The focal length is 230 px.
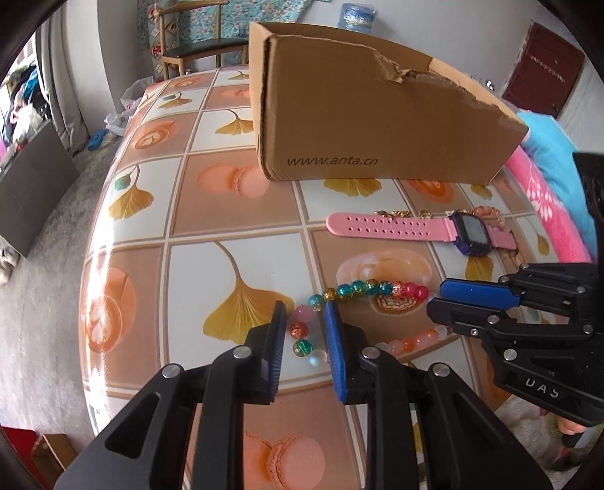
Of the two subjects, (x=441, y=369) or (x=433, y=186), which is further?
(x=433, y=186)

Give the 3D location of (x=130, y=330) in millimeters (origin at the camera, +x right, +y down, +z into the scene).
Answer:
(-102, 46, 105)

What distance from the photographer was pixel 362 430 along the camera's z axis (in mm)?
96

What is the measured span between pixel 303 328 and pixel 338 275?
0.04 m

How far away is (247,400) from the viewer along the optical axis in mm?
62

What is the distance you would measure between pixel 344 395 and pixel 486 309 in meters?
0.09

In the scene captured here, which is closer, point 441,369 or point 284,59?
point 441,369

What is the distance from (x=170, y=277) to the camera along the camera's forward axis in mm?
127

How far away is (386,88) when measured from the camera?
11.1 centimetres

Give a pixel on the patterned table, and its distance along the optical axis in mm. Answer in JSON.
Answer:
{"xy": [234, 211], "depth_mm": 157}

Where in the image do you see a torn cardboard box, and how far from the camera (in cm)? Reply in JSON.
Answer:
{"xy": [378, 113], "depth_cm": 12.9}

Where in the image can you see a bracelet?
(362, 290)

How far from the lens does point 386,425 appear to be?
46mm

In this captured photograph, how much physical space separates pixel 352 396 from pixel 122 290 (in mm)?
144

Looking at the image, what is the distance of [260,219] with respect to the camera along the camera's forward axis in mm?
156

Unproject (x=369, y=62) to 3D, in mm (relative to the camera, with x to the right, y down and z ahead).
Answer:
(38, -109, 95)

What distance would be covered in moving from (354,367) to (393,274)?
0.291ft

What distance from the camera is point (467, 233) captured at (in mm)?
159

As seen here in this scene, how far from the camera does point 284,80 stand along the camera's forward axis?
0.333 ft

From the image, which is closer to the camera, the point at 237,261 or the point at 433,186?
the point at 237,261
